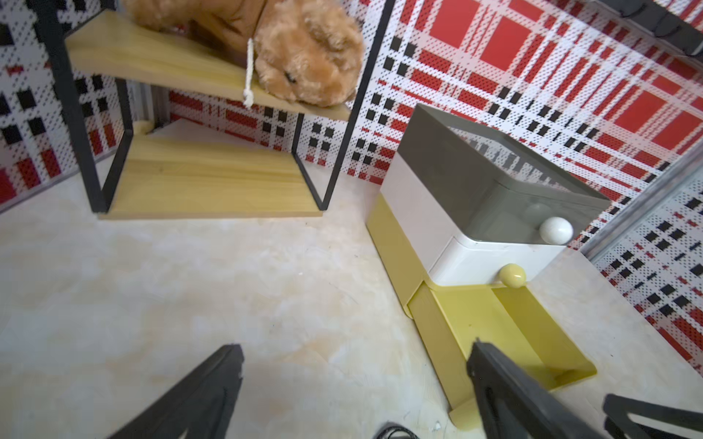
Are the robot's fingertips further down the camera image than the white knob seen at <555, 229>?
yes
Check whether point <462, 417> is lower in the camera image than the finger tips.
yes
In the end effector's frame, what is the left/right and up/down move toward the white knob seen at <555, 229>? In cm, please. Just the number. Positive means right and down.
[21.5, 4.3]
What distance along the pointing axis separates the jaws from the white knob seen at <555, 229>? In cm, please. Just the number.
16.8
